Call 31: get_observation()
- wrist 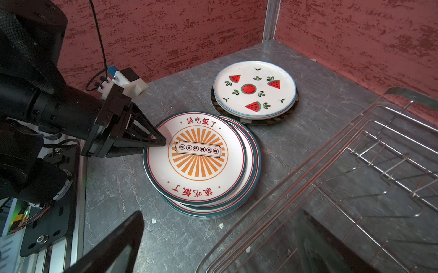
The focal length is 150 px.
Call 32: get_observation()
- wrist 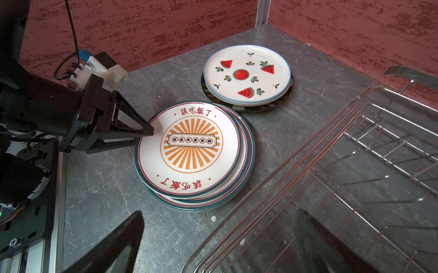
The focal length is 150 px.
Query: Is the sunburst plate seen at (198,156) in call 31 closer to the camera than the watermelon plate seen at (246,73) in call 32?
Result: yes
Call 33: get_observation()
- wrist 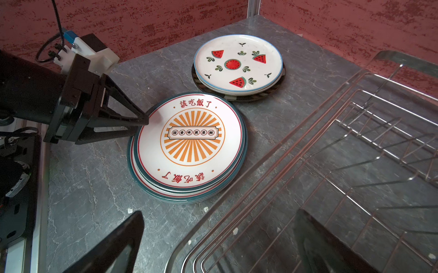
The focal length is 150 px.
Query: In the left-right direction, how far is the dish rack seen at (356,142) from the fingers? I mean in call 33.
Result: right by 10.1 inches
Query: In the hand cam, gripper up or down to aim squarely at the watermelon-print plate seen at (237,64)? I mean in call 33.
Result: up
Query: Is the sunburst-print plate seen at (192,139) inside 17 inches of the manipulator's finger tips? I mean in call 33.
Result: yes
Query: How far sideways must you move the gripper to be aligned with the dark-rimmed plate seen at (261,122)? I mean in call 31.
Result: right by 4.0 inches
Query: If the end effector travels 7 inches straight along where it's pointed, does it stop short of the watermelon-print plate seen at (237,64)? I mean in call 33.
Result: yes
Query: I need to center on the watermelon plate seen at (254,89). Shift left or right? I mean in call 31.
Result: right
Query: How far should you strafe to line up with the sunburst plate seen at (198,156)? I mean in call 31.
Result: left by 1.2 inches
